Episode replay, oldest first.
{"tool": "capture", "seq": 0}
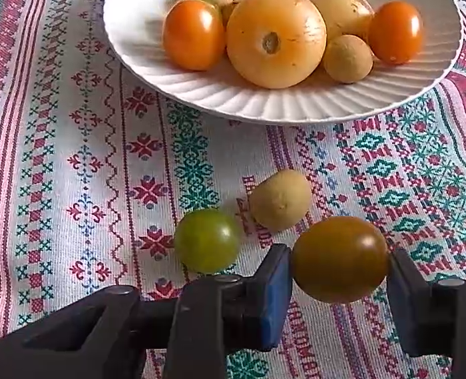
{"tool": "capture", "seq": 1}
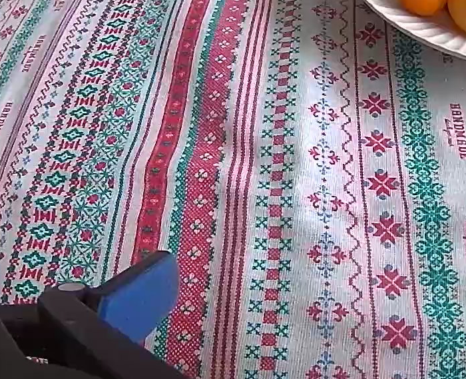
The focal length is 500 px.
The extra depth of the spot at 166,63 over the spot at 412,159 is 6.8 cm.
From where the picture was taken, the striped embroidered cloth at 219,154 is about 28.0 cm away.
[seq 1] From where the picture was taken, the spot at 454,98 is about 27.5 cm away.
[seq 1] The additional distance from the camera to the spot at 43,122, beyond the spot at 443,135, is 5.9 cm.
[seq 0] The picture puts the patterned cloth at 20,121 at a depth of 25.9 cm.
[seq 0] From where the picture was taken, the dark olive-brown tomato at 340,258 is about 14.4 cm away.
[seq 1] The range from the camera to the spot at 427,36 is 25.7 cm.
